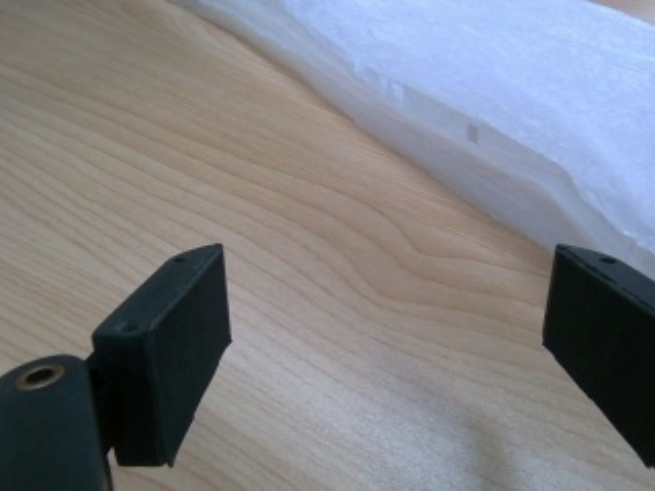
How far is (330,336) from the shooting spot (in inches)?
5.78

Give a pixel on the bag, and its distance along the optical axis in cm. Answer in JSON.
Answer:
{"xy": [572, 113], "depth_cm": 22.0}

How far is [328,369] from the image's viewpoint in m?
0.139

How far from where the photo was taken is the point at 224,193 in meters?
0.197

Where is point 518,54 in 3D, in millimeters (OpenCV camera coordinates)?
(117, -117, 265)

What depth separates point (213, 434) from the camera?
0.129 m

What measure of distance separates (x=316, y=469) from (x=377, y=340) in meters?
0.043

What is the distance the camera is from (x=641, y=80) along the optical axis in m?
0.235

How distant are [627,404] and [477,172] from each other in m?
0.137

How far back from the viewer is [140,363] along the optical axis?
2.66 inches

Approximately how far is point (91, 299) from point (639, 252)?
0.661ft

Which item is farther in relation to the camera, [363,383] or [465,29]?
[465,29]

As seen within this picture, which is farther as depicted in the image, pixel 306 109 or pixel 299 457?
pixel 306 109

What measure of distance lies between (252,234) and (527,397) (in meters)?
0.114

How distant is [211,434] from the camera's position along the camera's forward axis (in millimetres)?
129

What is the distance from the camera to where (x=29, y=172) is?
0.214 m

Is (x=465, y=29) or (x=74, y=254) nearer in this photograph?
(x=74, y=254)

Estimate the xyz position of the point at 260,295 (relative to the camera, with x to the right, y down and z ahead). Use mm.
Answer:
(-23, 18, 159)
